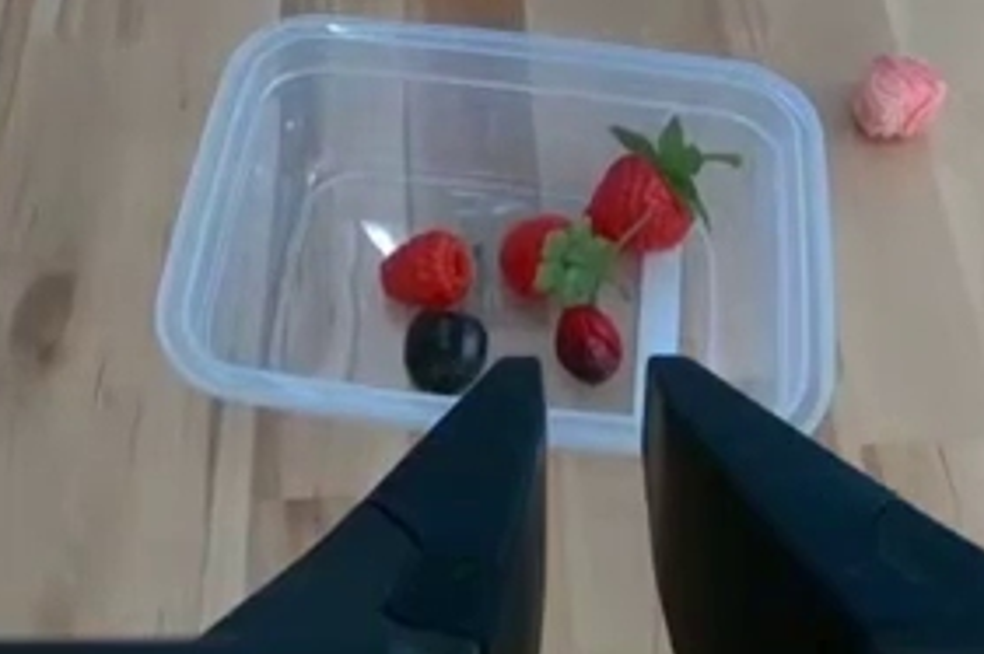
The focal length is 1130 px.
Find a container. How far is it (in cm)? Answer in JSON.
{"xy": [397, 131], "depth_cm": 37.8}
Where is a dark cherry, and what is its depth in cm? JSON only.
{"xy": [446, 347], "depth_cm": 32.5}
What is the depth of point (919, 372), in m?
0.343
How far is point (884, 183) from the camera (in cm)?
37.8
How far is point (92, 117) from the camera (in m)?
0.376
